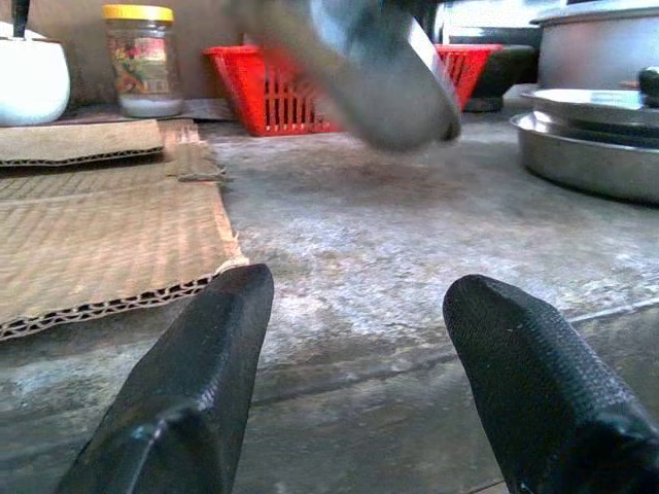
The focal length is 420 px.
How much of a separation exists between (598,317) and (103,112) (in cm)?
53.8

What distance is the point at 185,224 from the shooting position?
187 millimetres

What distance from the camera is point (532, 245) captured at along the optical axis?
0.18 metres

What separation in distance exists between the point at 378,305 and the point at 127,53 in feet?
1.49

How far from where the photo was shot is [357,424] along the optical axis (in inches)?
4.74

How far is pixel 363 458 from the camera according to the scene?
127mm

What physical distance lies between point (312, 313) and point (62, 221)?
135mm

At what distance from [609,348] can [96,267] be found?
0.18m

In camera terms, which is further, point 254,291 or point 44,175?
point 44,175

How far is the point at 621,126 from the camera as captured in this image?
221 mm

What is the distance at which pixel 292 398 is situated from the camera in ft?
0.37

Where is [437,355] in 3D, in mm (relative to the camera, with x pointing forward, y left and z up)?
(121, -30, -32)

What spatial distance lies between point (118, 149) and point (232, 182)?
105mm

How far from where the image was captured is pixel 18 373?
0.359 ft

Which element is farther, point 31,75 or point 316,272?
point 31,75

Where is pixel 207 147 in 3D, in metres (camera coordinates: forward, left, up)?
(0.331, 0.099, 0.078)

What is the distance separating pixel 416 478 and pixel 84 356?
0.362 ft

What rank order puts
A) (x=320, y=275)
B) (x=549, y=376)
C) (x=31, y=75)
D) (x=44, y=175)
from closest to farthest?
(x=549, y=376) < (x=320, y=275) < (x=44, y=175) < (x=31, y=75)

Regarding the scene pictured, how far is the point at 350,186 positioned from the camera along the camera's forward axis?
0.26m

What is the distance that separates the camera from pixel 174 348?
0.212 ft

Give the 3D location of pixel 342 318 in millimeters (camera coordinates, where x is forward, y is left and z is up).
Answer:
(134, -3, -23)

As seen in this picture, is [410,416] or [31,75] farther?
[31,75]

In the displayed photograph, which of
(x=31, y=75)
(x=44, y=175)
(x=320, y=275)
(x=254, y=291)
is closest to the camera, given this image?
(x=254, y=291)
